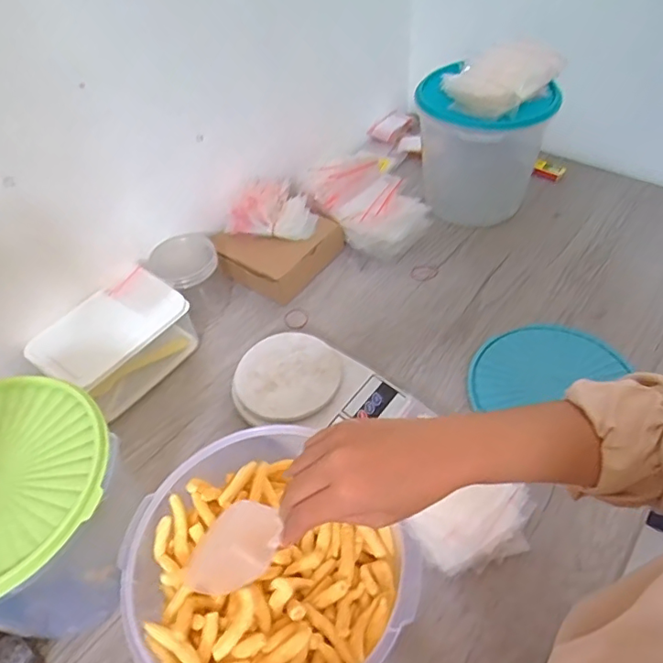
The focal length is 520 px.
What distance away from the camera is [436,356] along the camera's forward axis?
0.744m

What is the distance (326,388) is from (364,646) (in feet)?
1.109

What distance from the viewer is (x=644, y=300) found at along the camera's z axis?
781mm

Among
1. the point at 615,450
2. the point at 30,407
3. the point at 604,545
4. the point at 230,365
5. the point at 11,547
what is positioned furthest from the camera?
the point at 230,365

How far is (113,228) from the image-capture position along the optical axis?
2.387 feet

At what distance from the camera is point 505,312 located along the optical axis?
803 millimetres

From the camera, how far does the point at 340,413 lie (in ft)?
2.138

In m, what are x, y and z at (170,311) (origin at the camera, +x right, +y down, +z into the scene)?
(-0.212, -0.026, 0.688)

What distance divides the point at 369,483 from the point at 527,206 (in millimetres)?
775

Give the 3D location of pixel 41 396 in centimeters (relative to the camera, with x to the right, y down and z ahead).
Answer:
(-27.7, 6.3, 49.9)

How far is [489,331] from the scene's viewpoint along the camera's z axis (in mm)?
787

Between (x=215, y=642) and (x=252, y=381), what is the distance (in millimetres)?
359

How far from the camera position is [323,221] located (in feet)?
2.766

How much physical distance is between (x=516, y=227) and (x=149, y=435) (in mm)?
680

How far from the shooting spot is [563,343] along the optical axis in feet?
2.315

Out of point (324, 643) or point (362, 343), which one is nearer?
point (324, 643)

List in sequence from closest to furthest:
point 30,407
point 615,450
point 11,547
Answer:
1. point 615,450
2. point 11,547
3. point 30,407

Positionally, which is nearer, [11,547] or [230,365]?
[11,547]

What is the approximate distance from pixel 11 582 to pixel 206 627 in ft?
0.506

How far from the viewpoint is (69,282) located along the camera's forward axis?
2.288 feet

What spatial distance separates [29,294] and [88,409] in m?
0.265

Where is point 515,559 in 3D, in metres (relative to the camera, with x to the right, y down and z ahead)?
(0.188, 0.233, 0.535)

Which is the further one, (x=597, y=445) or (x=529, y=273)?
(x=529, y=273)
